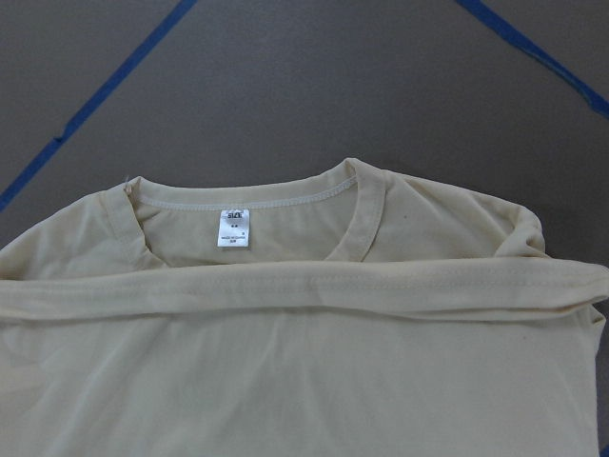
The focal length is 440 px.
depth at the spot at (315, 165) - 29.3 cm
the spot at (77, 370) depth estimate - 30.5 cm
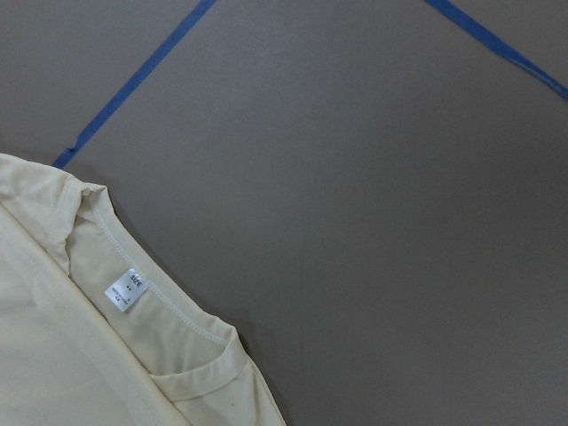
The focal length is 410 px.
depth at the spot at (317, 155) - 29.0 cm
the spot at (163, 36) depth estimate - 32.3 cm
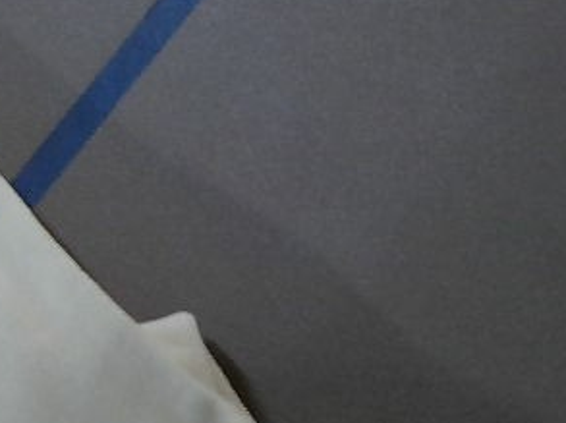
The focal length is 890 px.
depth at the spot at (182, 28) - 21.6 cm
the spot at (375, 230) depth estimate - 18.9 cm
